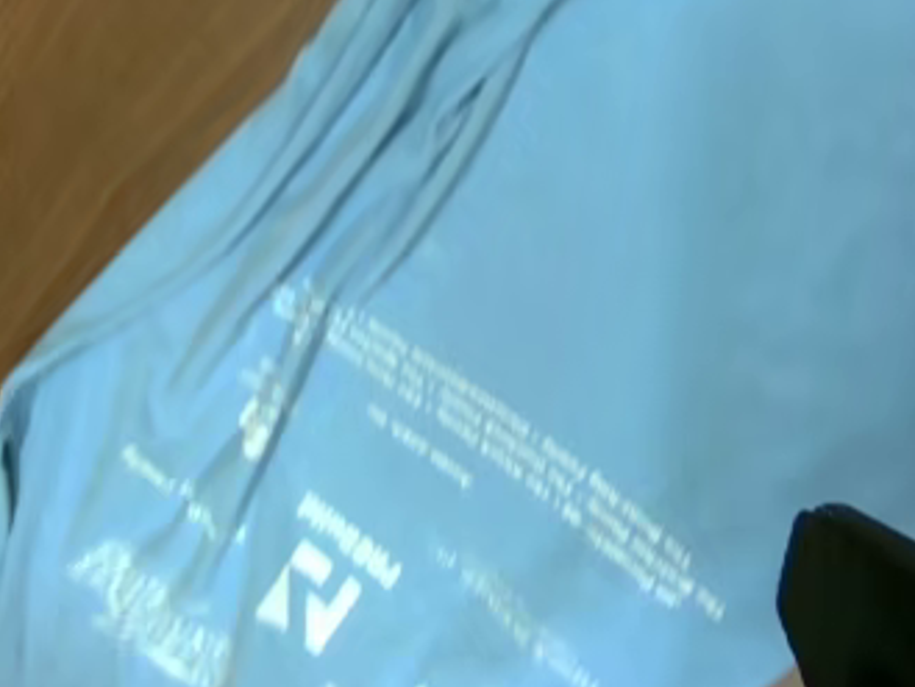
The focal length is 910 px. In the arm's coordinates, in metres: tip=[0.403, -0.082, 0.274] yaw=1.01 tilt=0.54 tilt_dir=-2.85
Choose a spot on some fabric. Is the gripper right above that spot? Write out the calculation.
Fabric: pixel (718, 221)
Where the gripper would land: (665, 257)
Gap right in the picture: about 0.020 m
Gap up in the picture: about 0.016 m
Picture right, in the arm's axes = (cos(yaw), sin(yaw)) = (cos(1.01), sin(1.01)) = (0.532, 0.847)
Picture up, in the arm's axes = (-sin(yaw), cos(yaw)) = (-0.847, 0.532)
Move = gap right * picture right + gap up * picture up = 0.020 * (0.532, 0.847) + 0.016 * (-0.847, 0.532) = (-0.003, 0.025) m
Goal = tip + move = (0.403, -0.082) + (-0.003, 0.025) = (0.400, -0.057) m
Distance to move = sqrt((-0.003)^2 + 0.025^2) = 0.025 m
Lined up (within 0.02 m)? 0.025 >= 0.02, so no
